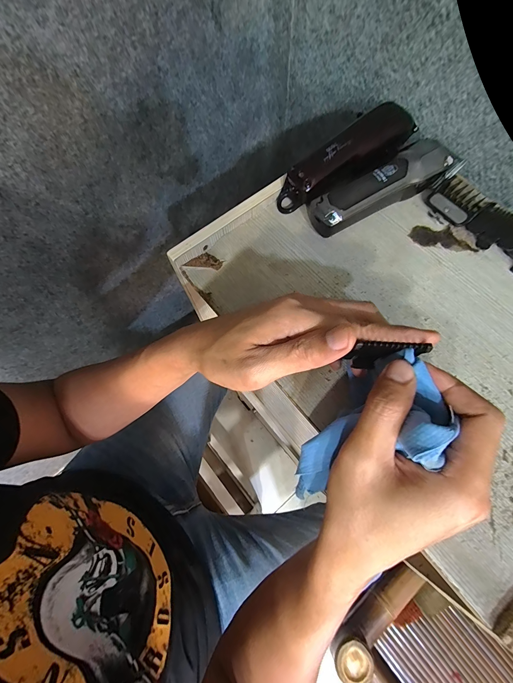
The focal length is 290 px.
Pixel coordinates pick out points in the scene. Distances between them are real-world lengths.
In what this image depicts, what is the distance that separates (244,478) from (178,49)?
1.101 metres

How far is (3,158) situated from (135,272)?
0.904 feet

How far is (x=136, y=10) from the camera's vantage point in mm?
322

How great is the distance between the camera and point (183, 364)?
0.240 metres

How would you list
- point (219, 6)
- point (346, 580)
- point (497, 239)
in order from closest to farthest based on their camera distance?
1. point (346, 580)
2. point (497, 239)
3. point (219, 6)

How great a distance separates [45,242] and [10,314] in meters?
0.142

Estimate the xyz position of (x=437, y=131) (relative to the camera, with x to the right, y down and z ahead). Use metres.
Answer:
(0.210, -0.244, 0.342)

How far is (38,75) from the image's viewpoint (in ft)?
0.997

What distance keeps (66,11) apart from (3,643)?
0.524 meters

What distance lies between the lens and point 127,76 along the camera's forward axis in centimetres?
35.9

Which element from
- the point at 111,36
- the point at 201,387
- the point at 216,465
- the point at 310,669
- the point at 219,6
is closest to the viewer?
the point at 310,669

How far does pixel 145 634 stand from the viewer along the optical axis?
1.054 feet

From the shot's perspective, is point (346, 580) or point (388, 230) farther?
point (388, 230)

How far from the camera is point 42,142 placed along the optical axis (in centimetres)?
34.7

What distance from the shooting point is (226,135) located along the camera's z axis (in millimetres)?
519

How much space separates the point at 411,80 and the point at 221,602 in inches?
28.58

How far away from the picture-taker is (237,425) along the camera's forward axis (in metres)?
1.111

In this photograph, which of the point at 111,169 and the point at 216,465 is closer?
the point at 111,169

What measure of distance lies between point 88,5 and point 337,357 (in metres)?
0.421

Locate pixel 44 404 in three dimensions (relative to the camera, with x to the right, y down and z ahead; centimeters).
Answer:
(-23.9, 7.1, 33.1)

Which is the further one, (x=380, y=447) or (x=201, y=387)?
(x=201, y=387)

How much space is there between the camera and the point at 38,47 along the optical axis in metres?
0.289

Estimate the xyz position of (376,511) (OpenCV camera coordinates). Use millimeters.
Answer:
(68, 97, 167)
